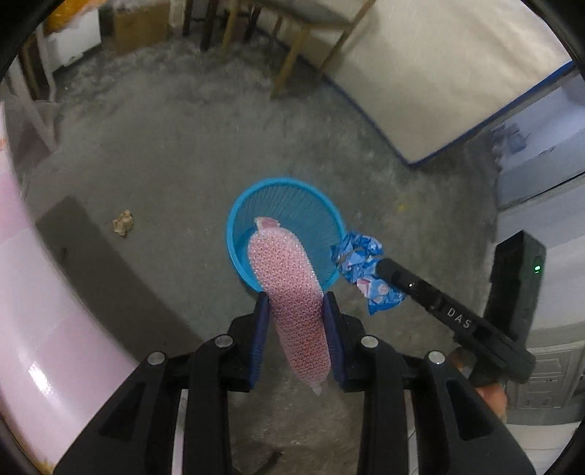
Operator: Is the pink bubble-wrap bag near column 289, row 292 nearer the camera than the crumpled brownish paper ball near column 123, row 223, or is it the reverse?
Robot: The pink bubble-wrap bag is closer to the camera.
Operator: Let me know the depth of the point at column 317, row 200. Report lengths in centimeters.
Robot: Around 48.1 centimetres.
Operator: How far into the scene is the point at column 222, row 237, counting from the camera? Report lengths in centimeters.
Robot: Depth: 58.9 centimetres.
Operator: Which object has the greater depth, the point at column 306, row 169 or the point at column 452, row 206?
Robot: The farther one is the point at column 452, row 206.
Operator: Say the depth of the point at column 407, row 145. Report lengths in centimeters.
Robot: Roughly 90.3 centimetres.
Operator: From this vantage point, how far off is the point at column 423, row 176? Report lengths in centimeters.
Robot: Somewhere near 102.3 centimetres.
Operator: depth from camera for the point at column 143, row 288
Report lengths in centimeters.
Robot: Approximately 47.8 centimetres.
